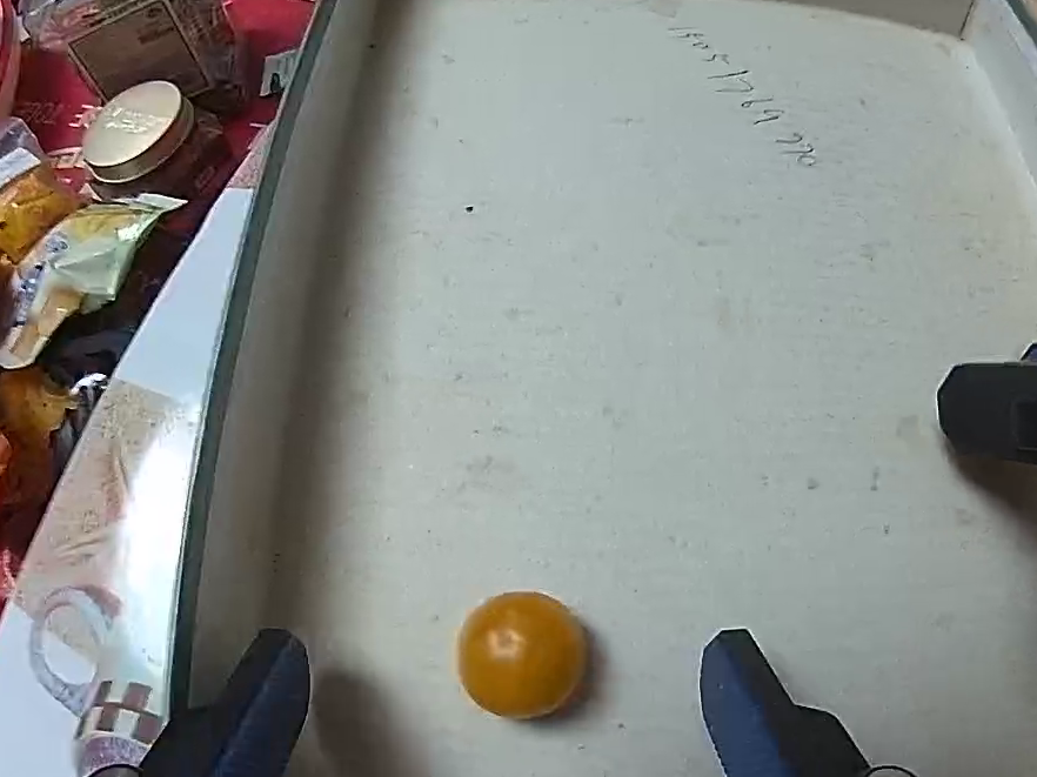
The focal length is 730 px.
what is distance of the yellow-orange fruit to the camera
11.3 cm.
how wide would u say the yellow-orange fruit is
2.3 cm wide.
